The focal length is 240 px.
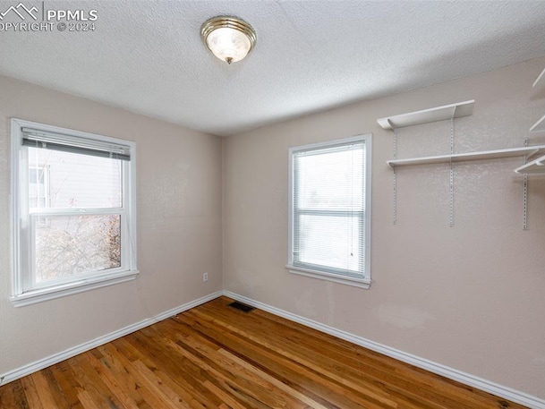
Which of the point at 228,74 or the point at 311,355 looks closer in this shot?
the point at 228,74

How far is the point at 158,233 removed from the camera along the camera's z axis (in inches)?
114

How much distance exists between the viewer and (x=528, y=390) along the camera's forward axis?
1687 millimetres

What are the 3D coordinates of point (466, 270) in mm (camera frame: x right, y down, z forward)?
(1528, 521, 1893)

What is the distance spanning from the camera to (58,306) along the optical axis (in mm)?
2151

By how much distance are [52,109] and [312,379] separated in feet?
10.4

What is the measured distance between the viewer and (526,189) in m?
1.69

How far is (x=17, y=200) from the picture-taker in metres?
1.91

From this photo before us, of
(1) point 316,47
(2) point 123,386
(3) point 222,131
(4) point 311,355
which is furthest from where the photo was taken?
(3) point 222,131

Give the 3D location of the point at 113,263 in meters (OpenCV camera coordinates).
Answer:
(-1.72, 0.64, 2.58)

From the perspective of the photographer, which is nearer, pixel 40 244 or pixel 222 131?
pixel 40 244

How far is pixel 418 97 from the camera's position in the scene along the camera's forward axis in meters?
2.08

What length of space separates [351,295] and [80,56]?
117 inches

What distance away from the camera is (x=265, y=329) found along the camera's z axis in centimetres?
267

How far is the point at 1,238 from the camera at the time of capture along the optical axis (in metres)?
1.86

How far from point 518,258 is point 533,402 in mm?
989

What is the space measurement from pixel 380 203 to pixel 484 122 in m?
0.96

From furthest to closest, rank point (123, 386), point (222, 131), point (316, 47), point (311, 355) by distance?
point (222, 131) → point (311, 355) → point (123, 386) → point (316, 47)

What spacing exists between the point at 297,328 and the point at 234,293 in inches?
46.2

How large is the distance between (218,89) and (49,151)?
160 centimetres

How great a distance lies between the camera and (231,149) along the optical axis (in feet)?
11.6

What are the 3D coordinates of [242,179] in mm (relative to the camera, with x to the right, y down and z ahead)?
(-416, -353, 3382)

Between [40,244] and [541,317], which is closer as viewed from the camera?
[541,317]
